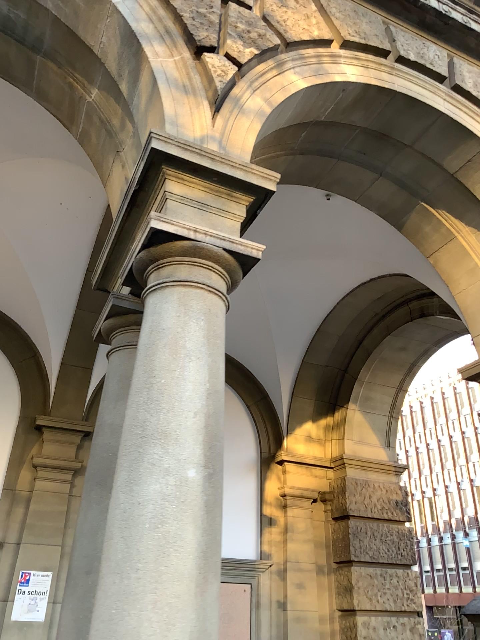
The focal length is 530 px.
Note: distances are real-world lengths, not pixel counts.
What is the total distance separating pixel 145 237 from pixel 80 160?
2286mm

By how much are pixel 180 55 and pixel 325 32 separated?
118 cm

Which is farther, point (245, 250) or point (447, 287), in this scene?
point (447, 287)

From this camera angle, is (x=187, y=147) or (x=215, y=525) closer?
(x=215, y=525)

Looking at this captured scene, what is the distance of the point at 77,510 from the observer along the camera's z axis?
2.38 m

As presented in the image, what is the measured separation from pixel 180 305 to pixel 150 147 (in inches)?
29.9

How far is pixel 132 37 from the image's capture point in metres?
2.75

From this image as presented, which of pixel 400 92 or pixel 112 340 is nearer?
pixel 112 340

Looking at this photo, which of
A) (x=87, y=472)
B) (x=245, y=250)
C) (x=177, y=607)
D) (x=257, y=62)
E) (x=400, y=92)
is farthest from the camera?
(x=400, y=92)

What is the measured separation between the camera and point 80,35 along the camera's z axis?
3.02m

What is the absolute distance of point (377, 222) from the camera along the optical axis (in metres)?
4.64

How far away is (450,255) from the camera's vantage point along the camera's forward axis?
442 centimetres

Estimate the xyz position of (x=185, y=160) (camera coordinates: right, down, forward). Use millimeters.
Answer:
(-235, -669, 2318)

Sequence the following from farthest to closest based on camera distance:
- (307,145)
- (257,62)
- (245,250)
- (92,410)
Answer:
1. (307,145)
2. (257,62)
3. (92,410)
4. (245,250)

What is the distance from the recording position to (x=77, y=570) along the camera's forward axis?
220 centimetres

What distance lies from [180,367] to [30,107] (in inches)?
106

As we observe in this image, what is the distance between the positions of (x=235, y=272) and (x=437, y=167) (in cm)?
247

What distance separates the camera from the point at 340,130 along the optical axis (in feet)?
12.6

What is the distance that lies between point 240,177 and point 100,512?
62.6 inches

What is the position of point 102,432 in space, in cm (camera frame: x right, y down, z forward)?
(-65, 56, 252)

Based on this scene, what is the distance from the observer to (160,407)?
1.89 metres

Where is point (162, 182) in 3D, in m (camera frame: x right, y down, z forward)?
(-0.34, -0.57, 2.33)

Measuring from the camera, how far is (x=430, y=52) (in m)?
3.72
